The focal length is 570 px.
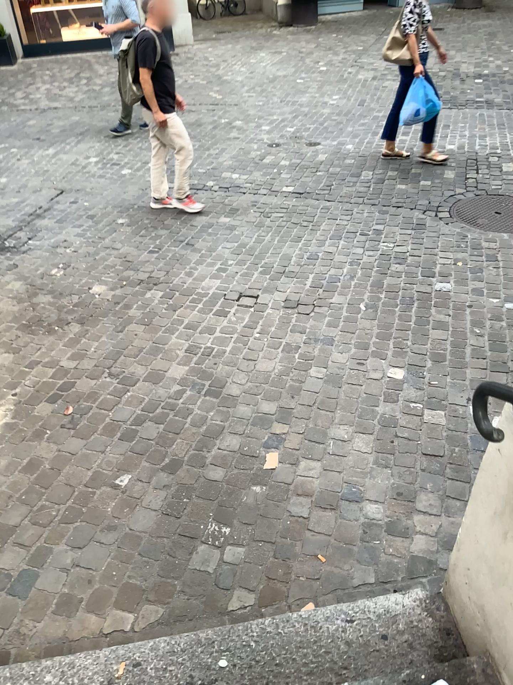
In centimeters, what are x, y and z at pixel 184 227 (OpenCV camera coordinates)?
(-59, -89, 469)

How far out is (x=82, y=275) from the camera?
160 inches

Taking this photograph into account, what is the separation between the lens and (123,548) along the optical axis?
218 cm

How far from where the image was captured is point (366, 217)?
186 inches

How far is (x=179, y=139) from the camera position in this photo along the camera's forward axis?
468 centimetres

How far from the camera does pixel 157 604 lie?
6.50 ft

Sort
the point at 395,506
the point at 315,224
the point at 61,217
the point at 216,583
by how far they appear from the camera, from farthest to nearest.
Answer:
the point at 61,217 → the point at 315,224 → the point at 395,506 → the point at 216,583

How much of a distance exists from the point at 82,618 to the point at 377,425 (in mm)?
1474

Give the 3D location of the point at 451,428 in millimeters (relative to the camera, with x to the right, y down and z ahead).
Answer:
(904, 428, 2619)

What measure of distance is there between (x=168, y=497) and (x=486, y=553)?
1.31 metres

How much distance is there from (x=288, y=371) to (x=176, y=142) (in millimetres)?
2554

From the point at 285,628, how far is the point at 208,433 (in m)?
1.06

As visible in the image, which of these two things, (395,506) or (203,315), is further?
(203,315)

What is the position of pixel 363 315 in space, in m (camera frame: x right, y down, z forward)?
(0.66, -0.12, 3.47)

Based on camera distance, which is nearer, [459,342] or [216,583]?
[216,583]

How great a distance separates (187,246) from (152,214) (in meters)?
0.75

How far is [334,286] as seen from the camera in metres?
3.79

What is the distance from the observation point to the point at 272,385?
2.95 meters

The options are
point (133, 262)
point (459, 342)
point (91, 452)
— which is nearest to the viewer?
point (91, 452)

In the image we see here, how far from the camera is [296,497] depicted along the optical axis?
7.69 feet

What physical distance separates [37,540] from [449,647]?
1522 millimetres

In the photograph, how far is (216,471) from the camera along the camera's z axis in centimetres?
249

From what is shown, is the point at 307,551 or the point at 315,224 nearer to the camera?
the point at 307,551
